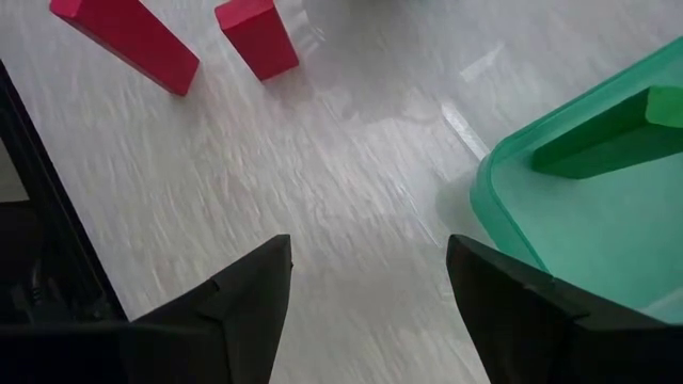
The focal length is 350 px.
(1) Would the red block at pixel column 250, row 21 survive a crop that discards everything to the right of the gripper?
(A) yes
(B) no
Solution: A
(2) If the gripper sweeps from the far left of the camera view to the far right, does it pass the red block at pixel column 250, row 21 before or after passing its current position?
(A) after
(B) before
Solution: B
